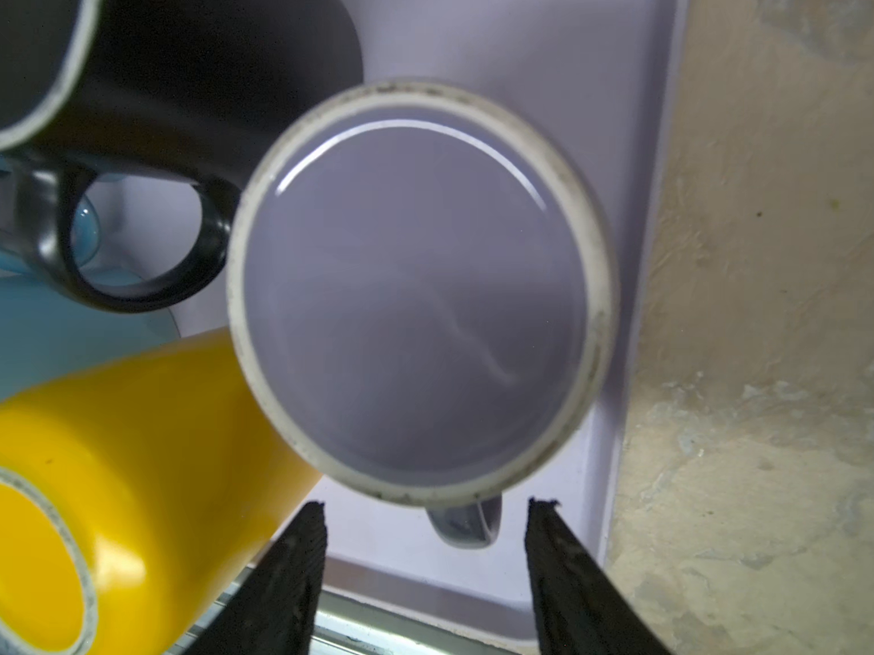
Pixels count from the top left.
**If this image were rotated 180 degrees, on which side of the black mug located at (84, 75) would the lavender-grey mug located at (423, 289) be, right or left?
a) right
b) left**
b

**Someone faces the lens and wants the lavender-grey mug located at (423, 289). Starting from the black mug located at (84, 75), which way should they reach, their left or right?
a) left
b) right**
a

**With y measured downward from the top of the image, whose center has the higher y number, the lavender-grey mug located at (423, 289) or the black mug located at (84, 75)?
a) the black mug
b) the lavender-grey mug**
b

